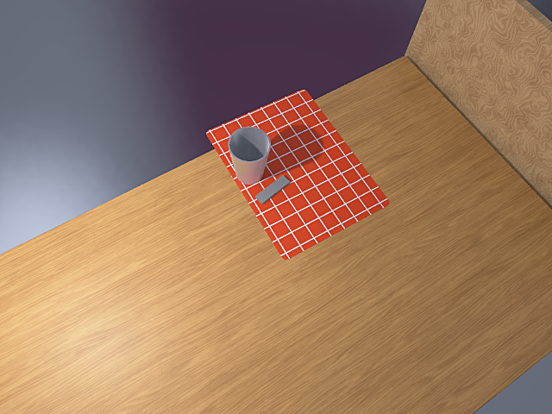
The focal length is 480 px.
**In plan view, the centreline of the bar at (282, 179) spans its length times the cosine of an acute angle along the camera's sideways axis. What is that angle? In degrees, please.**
42 degrees

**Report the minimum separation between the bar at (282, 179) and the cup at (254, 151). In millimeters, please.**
24 millimetres

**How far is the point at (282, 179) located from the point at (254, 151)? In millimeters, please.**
86 millimetres

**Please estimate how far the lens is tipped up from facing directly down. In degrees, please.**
26 degrees

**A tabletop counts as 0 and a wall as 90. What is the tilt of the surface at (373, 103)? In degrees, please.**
0 degrees

